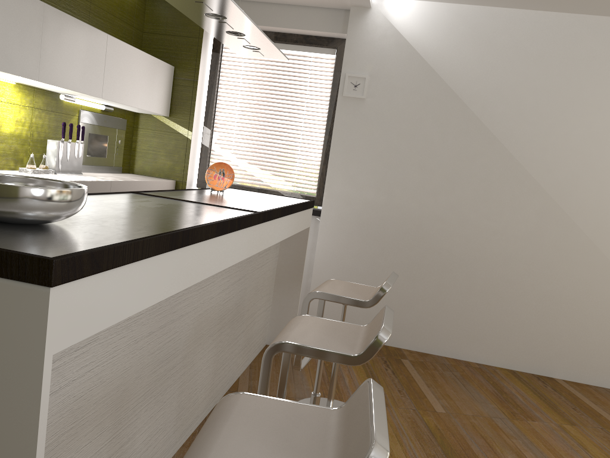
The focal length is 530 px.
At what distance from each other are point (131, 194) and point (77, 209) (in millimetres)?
1141

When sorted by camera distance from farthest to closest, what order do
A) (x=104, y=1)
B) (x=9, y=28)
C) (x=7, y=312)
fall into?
(x=104, y=1)
(x=9, y=28)
(x=7, y=312)

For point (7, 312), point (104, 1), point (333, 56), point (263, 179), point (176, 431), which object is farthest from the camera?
point (333, 56)

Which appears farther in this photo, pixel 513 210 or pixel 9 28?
pixel 513 210

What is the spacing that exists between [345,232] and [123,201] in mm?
2497

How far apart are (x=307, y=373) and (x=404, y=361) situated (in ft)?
2.94

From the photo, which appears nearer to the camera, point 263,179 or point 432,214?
point 432,214

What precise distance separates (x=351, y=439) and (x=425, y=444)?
73.4 inches

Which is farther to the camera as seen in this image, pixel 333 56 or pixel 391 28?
pixel 333 56

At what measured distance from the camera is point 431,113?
4154 mm

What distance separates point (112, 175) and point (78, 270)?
333 cm

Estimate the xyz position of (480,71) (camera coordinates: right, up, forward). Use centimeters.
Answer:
(135, 121, 406)

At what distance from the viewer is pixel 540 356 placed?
4167 millimetres

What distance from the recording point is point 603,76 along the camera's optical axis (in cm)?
391

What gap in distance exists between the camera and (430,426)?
3.03 meters

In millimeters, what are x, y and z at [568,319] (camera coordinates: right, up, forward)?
(2048, -706, 4104)

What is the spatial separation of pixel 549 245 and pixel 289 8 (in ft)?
9.29

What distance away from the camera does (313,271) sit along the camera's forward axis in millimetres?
4442

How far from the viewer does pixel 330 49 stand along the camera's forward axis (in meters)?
4.53

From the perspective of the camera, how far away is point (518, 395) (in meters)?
3.69

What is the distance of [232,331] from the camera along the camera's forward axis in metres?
3.02

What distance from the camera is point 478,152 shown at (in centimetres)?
411

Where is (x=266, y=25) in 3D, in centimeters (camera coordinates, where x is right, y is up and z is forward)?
(-32, 170, 444)
